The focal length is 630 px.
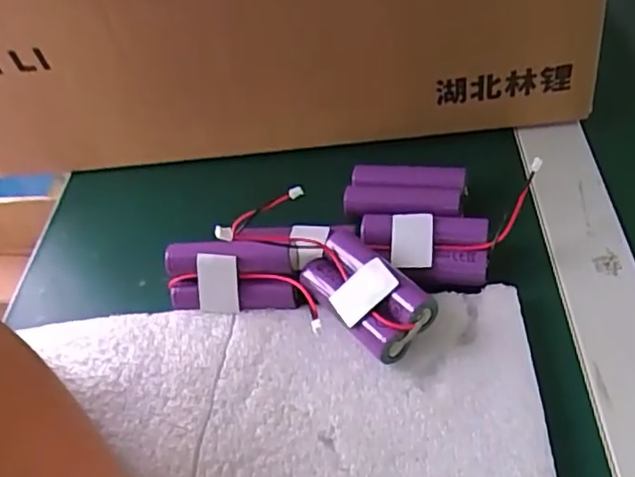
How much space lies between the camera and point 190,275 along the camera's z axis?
1.077 feet

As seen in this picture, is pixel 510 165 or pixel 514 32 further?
pixel 514 32

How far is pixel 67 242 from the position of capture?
0.408 m

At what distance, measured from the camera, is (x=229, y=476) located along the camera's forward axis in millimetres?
258

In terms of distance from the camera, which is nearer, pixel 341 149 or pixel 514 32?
pixel 341 149

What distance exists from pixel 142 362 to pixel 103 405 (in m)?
0.026

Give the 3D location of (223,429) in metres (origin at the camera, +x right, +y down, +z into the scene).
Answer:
(-0.041, 0.084, 0.274)

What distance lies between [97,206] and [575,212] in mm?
300

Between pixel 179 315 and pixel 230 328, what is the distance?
0.108ft

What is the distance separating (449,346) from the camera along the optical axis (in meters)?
0.285

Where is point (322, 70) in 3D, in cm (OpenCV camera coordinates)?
(0.5, -12.1, 47.7)

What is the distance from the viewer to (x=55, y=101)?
402 millimetres

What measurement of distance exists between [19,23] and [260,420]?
0.251 meters

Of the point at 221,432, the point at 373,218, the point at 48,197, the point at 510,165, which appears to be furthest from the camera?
the point at 48,197

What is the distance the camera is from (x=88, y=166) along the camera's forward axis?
440mm

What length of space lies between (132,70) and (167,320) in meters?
0.156

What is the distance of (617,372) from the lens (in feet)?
0.893

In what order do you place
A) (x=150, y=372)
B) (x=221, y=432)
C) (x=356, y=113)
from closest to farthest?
(x=221, y=432) < (x=150, y=372) < (x=356, y=113)

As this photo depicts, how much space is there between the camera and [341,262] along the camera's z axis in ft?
1.018

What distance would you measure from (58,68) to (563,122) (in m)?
0.304

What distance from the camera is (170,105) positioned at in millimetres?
413

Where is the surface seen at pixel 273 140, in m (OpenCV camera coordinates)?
(-0.028, -0.063, 0.422)

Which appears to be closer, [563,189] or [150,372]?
[150,372]
